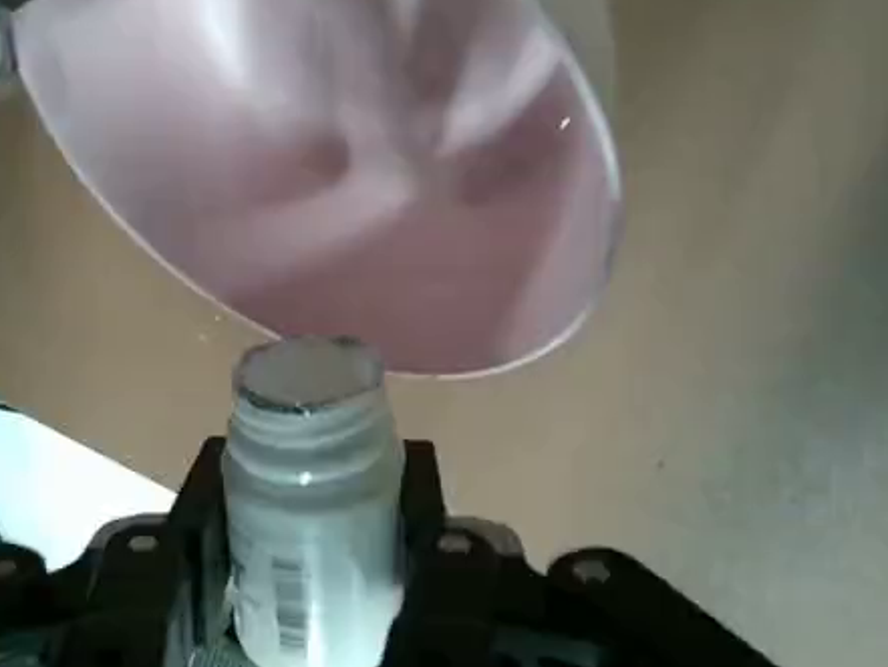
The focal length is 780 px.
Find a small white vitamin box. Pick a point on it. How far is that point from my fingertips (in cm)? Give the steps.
Where the fingertips would meet: pixel (322, 478), depth ≈ 15.6 cm
Small white vitamin box: pixel (307, 516), depth ≈ 12.4 cm
Ahead = object depth − fingertip depth = 12.4 − 15.6 = -3.2 cm
Right of the fingertips ≈ -0.1 cm
Down from the fingertips ≈ -0.4 cm
Total distance = √(ahead² + right² + down²) = √((-3.2)² + (-0.1)² + (-0.4)²) = 3.2 cm
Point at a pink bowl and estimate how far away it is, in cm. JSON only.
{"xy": [319, 131], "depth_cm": 21.5}
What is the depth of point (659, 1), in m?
0.336
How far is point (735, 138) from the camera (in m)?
0.347
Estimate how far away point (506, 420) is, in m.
0.467
